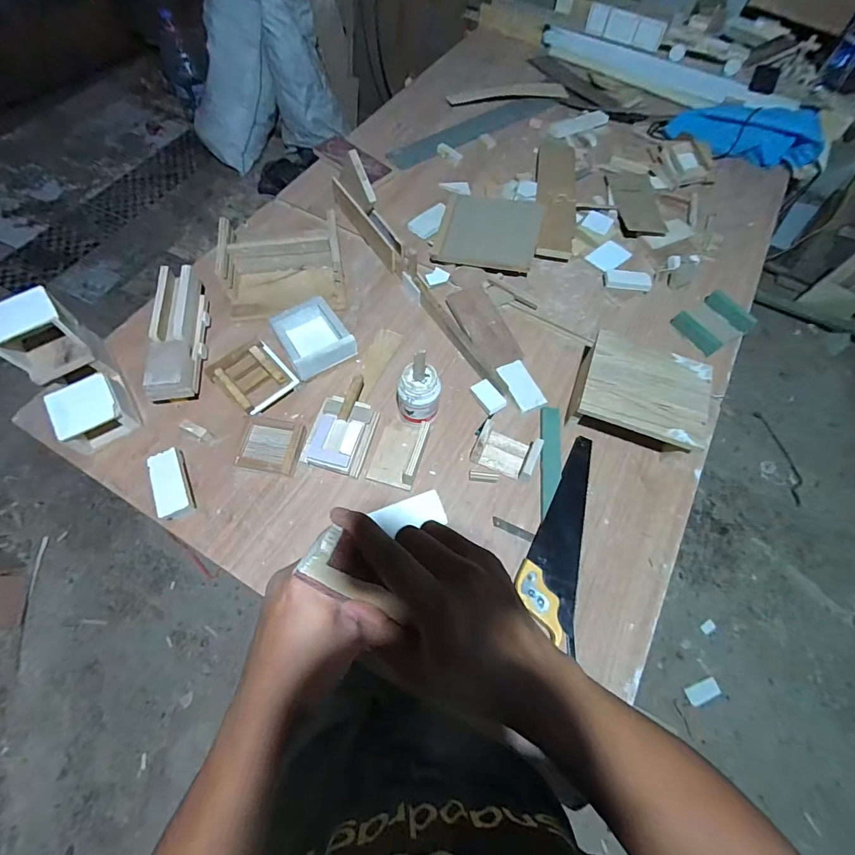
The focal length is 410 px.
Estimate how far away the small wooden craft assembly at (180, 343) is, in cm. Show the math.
Edge pixels: (186, 265), (170, 402)
True span ~ 28.7 cm
Span in the image = sqrt((186 - 170)**2 + (402 - 265)**2) = 138 px
Depth = focal length * true span / span in the image = 410 * 28.7 / 138 = 85.3 cm
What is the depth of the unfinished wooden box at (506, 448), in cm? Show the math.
Edge pixels: (476, 434), (539, 460)
True span ~ 13.1 cm
Span in the image = sqrt((539 - 476)**2 + (460 - 434)**2) = 68 px
Depth = focal length * true span / span in the image = 410 * 13.1 / 68 = 79.0 cm
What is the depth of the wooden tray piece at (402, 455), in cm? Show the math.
Edge pixels: (407, 422), (387, 485)
True span ~ 12.3 cm
Span in the image = sqrt((407 - 387)**2 + (485 - 422)**2) = 66 px
Depth = focal length * true span / span in the image = 410 * 12.3 / 66 = 76.4 cm
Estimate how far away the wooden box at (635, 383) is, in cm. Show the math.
Edge pixels: (576, 384), (710, 429)
True span ~ 27.9 cm
Span in the image = sqrt((710 - 576)**2 + (429 - 384)**2) = 141 px
Depth = focal length * true span / span in the image = 410 * 27.9 / 141 = 81.1 cm
